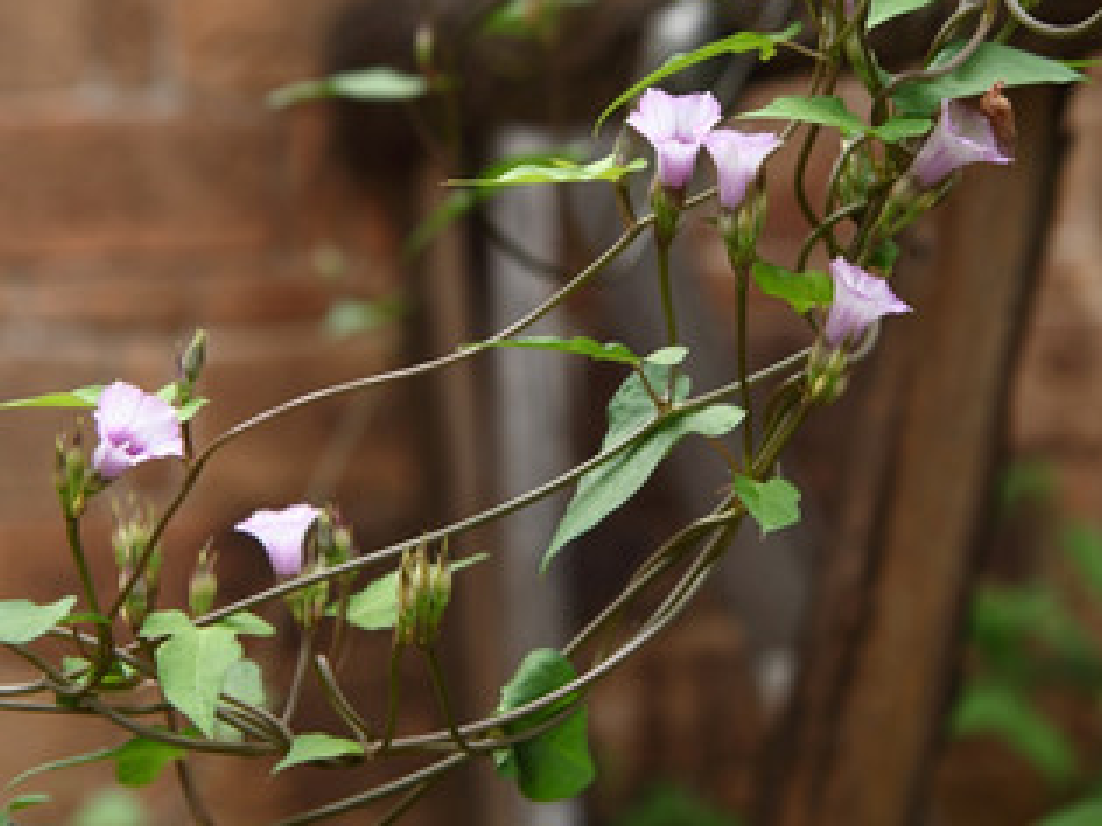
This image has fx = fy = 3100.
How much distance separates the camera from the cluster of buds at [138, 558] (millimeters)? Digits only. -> 748
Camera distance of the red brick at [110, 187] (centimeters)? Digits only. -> 164
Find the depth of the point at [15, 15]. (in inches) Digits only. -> 64
